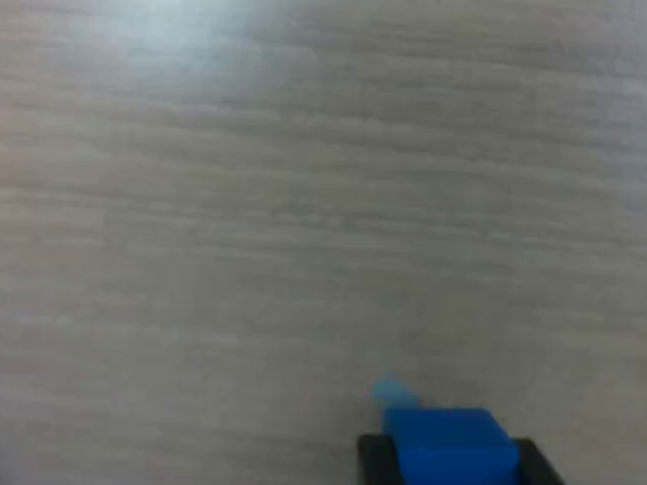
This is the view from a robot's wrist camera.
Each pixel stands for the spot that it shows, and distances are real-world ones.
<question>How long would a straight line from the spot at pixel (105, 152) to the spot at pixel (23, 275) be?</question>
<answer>Around 0.039 metres.</answer>
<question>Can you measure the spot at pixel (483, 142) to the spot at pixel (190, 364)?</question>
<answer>Around 0.096 metres.</answer>
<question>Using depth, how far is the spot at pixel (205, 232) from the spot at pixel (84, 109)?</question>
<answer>Around 0.044 metres.</answer>
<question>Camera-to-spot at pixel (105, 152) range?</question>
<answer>Around 0.177 metres.</answer>
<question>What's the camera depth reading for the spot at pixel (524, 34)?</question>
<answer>Around 0.173 metres.</answer>
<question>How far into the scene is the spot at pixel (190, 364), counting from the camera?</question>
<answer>Around 0.184 metres.</answer>
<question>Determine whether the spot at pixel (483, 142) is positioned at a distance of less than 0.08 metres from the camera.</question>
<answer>No.</answer>
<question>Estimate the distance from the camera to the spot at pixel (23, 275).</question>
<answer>Around 0.181 metres.</answer>
